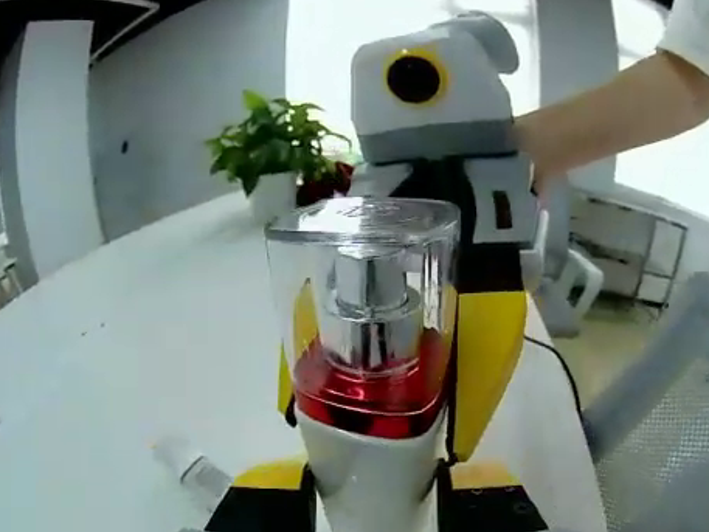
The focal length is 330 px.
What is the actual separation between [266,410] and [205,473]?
0.094 metres

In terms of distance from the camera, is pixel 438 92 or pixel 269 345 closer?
pixel 438 92

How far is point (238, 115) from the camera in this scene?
216.3cm

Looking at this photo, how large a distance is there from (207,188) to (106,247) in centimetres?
170.0

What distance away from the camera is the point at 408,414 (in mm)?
67

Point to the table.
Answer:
(69, 404)

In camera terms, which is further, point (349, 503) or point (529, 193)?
point (529, 193)

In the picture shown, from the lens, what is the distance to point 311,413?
0.239 ft

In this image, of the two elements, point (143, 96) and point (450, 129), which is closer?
point (450, 129)

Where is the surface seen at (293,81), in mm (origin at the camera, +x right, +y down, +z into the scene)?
(-429, -1329, 2049)

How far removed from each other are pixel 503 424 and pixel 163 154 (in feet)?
9.634

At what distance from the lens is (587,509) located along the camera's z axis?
13.0 centimetres

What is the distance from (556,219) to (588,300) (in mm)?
375

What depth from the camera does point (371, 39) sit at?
186.2cm

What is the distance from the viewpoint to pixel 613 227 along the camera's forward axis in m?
1.665

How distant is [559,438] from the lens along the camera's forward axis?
0.194 m

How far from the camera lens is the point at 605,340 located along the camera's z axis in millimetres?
1488

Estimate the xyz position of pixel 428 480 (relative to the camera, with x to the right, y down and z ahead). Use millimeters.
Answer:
(22, 63, 81)
